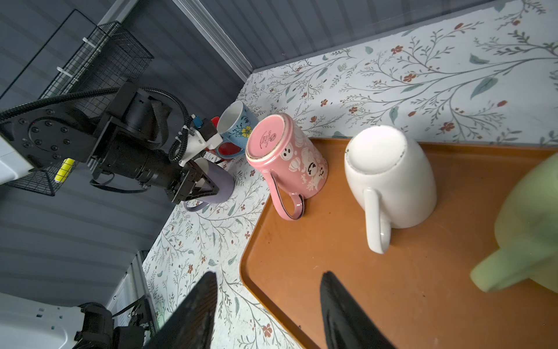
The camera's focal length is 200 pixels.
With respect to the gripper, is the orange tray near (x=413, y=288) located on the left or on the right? To bring the tool in line with the orange tray near (x=413, y=288), nudge it right.
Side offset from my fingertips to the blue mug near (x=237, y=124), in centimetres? The left-right offset of the blue mug near (x=237, y=124) with respect to the end effector is 7 cm to the left.
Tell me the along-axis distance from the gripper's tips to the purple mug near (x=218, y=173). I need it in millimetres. Projected onto the approach axis, the distance from the fingertips to the purple mug near (x=218, y=173) comes to 322 mm.
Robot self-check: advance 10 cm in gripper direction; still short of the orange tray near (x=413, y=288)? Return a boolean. false
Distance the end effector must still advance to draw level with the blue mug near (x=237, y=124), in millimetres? To be level with the blue mug near (x=237, y=124), the gripper must still advance 333 mm.
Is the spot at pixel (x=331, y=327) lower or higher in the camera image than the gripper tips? In the camera image, the spot at pixel (x=331, y=327) appears lower than the gripper tips.
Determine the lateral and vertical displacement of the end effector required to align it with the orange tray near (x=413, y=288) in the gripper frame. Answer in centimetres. The sideways and vertical offset from the gripper's axis to the orange tray near (x=413, y=288) is 15 cm to the right and 10 cm down.
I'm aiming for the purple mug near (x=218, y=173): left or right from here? The lateral correction needed for the purple mug near (x=218, y=173) is to the left.
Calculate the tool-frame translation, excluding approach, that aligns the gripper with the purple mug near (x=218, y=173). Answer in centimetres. Aligning the claw with the purple mug near (x=218, y=173) in the gripper's frame takes 12 cm to the left and 11 cm down.
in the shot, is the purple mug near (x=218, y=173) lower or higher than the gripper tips The purple mug near (x=218, y=173) is higher in the shot.
